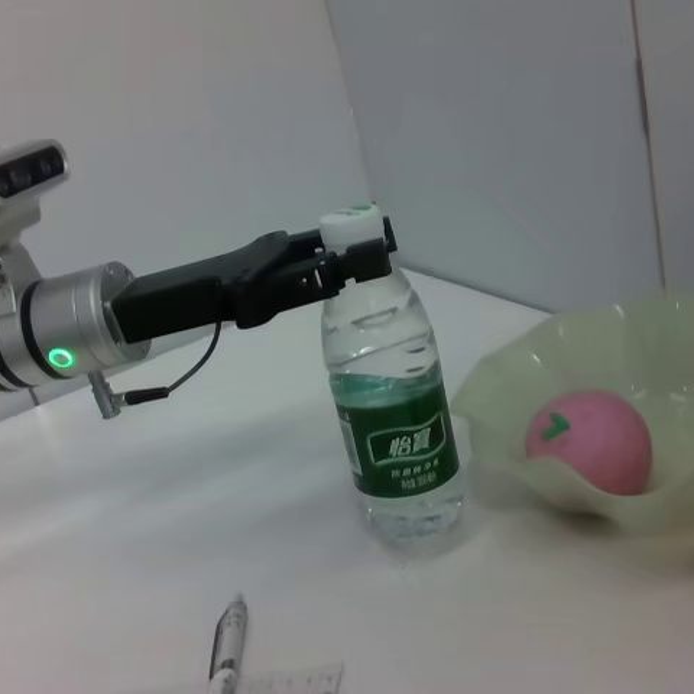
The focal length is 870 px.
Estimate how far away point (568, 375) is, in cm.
56.6
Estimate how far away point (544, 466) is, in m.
0.43
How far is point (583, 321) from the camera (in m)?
0.58
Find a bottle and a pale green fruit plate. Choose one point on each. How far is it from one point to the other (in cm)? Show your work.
Bottle: pixel (376, 333), depth ≈ 44.2 cm
Pale green fruit plate: pixel (678, 354), depth ≈ 55.4 cm
Gap in the image plane ≈ 19.8 cm
Depth gap = 55.4 - 44.2 = 11.2 cm
Straight-line distance = √(gap in the image plane² + depth gap²) = √(19.8² + 11.2²) = 22.7 cm
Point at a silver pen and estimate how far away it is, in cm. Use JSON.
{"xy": [232, 625], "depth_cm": 45.6}
